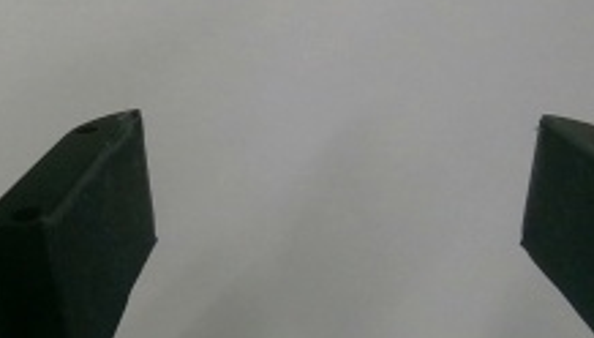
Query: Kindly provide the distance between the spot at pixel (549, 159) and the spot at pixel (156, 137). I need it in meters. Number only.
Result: 0.109
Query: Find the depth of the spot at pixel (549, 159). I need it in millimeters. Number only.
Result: 104
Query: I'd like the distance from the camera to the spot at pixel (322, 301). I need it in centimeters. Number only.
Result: 15.5
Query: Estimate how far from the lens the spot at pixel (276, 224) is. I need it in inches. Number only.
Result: 6.4
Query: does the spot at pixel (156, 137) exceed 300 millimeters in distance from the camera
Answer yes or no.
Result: no
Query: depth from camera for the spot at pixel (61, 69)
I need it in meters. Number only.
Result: 0.178
